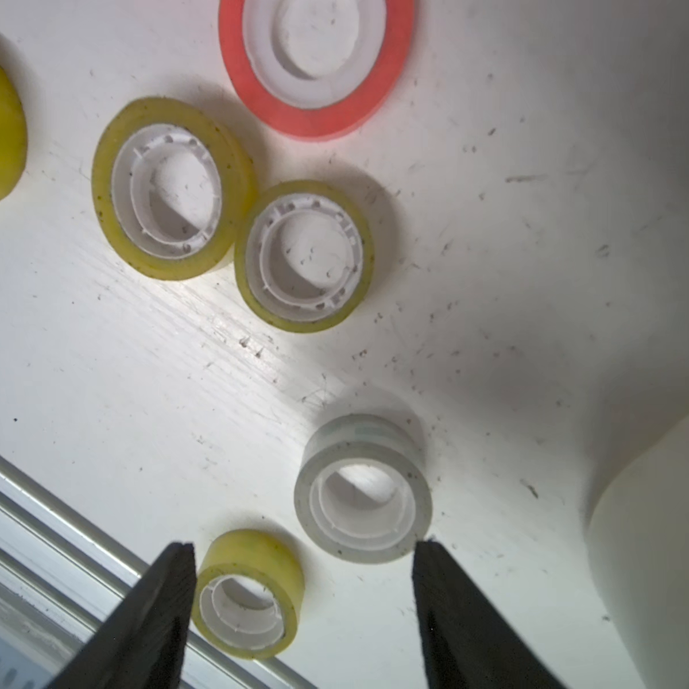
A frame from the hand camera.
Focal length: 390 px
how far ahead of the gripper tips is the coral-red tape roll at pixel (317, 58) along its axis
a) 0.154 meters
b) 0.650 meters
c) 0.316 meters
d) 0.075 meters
d

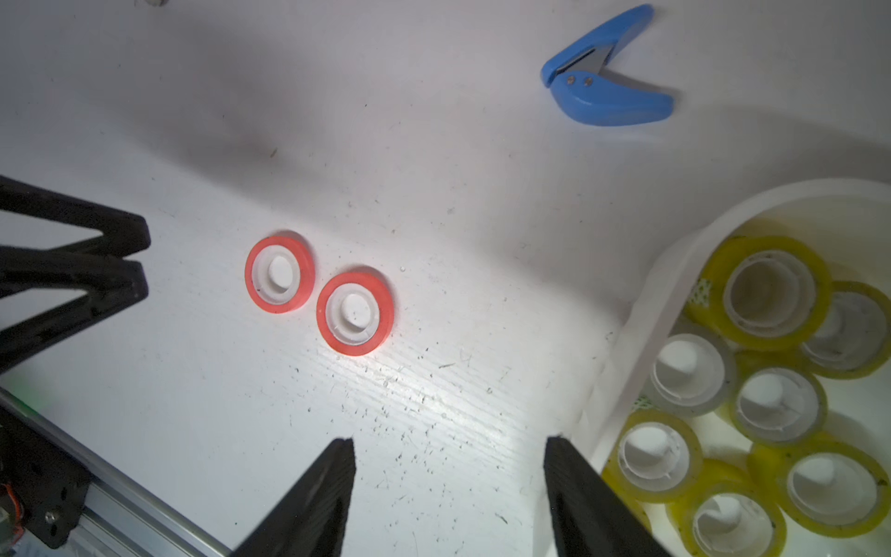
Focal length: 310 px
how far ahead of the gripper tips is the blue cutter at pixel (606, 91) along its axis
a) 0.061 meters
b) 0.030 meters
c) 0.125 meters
c

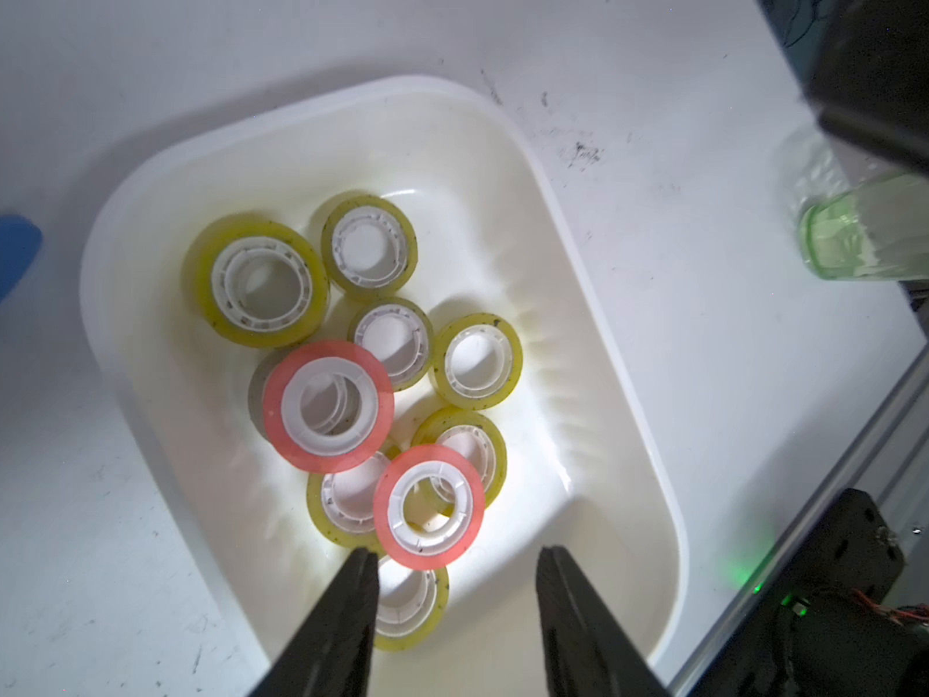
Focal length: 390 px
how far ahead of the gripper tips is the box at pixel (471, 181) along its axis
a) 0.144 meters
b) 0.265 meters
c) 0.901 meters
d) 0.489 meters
a

